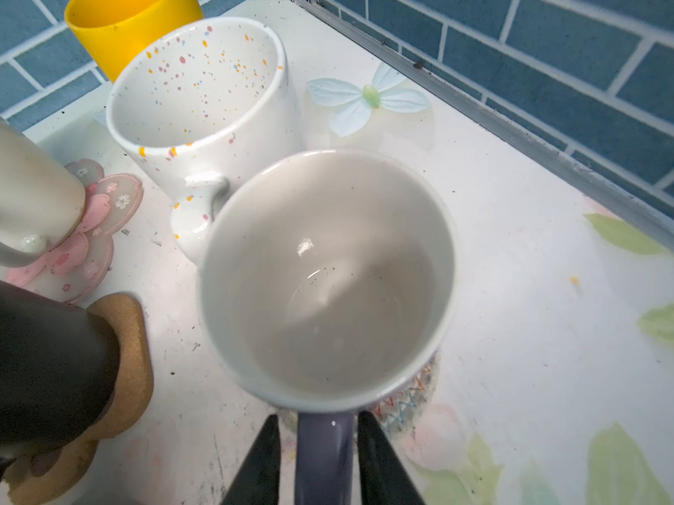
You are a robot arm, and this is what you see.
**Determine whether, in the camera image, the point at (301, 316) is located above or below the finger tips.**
Above

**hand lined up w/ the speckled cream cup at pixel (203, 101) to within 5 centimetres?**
No

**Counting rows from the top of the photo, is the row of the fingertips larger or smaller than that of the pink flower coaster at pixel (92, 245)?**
Larger

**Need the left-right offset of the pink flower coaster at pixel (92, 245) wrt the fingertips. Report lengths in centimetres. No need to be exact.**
Left 19 centimetres

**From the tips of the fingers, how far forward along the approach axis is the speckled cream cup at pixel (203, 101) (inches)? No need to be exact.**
6 inches

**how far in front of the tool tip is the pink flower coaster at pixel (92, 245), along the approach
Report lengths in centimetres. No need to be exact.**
15 centimetres

